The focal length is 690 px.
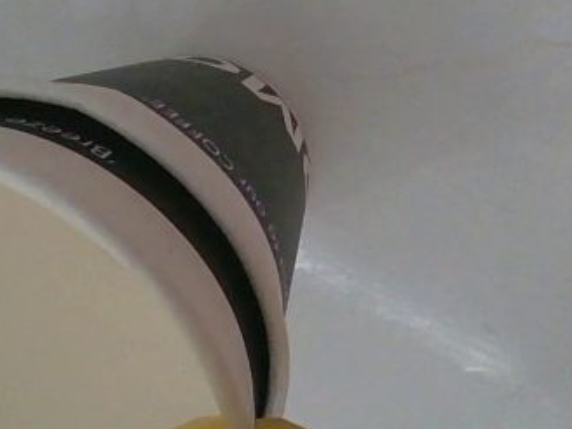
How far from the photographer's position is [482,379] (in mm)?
225

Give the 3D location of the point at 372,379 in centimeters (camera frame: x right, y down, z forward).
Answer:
(2.9, 5.5, 23.3)

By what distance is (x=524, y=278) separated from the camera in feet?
0.687

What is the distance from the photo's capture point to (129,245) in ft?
0.256

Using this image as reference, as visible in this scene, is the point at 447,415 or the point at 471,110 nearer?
the point at 471,110

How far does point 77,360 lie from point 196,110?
0.055 m

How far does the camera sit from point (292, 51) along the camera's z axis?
0.643ft

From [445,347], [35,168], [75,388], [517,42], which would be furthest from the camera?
[445,347]

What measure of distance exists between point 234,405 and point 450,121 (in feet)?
0.443

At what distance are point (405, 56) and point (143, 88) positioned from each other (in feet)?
0.284

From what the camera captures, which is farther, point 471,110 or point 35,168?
point 471,110

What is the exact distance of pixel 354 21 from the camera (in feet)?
0.624

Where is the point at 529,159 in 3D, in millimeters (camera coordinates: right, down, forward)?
(68, -15, 196)

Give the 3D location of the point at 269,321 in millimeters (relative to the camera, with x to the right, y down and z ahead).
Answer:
(-3, 17, 108)

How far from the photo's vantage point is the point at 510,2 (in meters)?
0.182

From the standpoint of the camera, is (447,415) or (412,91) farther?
(447,415)

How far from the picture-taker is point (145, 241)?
0.269 feet

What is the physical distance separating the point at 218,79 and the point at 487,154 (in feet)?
0.263

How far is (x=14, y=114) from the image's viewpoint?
0.330ft

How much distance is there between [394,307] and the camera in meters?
0.221

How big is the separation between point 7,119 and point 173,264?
0.035m

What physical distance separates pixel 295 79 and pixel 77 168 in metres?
0.121

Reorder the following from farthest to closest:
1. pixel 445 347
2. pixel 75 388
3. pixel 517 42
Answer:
pixel 445 347
pixel 517 42
pixel 75 388
